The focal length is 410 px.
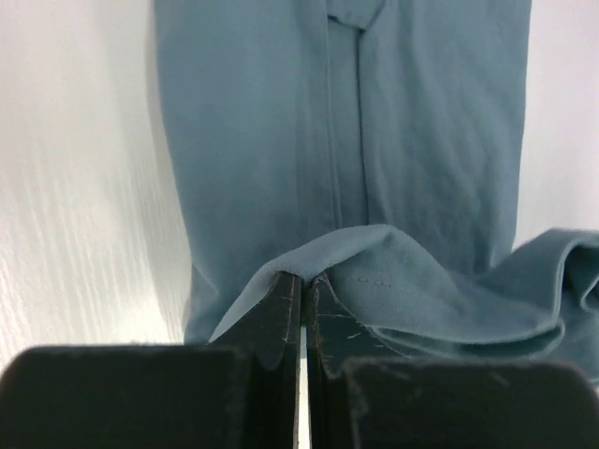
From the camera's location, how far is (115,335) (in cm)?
23.2

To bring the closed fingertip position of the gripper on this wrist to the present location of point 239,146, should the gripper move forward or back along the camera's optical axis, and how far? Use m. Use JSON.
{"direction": "forward", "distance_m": 0.078}

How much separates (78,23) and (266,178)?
12.2 centimetres

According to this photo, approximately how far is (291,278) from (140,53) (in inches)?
6.21

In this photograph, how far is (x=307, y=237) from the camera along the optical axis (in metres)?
0.253

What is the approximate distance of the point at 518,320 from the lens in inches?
6.65

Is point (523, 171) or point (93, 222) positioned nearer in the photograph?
point (93, 222)

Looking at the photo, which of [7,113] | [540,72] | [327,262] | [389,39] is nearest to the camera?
[327,262]

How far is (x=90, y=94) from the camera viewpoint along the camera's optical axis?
20.7 centimetres

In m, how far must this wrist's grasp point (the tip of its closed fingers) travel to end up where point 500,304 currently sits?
0.091

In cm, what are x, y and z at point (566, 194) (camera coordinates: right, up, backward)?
(22.7, 2.6, -33.8)

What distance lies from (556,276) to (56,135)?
24.3cm

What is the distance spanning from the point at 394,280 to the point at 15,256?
19.1 cm

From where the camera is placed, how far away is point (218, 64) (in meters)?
0.217

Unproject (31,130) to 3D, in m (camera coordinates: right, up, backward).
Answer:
(-0.134, 0.047, -0.201)

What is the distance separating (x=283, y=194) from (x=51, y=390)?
0.702 ft

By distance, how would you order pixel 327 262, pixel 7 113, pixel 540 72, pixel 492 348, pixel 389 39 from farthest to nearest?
pixel 540 72 → pixel 389 39 → pixel 7 113 → pixel 492 348 → pixel 327 262

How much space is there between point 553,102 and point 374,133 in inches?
6.64

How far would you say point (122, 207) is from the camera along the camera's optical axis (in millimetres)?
221

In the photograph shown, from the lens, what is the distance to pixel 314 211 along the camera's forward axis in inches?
9.96

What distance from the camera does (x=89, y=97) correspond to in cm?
20.7

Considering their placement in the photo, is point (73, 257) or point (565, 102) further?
point (565, 102)

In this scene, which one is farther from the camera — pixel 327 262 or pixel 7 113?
pixel 7 113

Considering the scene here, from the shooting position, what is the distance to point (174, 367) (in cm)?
3.3

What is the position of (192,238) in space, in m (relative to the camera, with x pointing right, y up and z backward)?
(-0.060, -0.008, -0.225)

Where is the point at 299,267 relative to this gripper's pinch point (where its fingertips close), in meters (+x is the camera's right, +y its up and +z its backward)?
(-0.001, 0.005, 0.012)

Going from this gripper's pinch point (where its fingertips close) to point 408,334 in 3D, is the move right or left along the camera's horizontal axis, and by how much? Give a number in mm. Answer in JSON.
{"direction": "right", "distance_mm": 44}
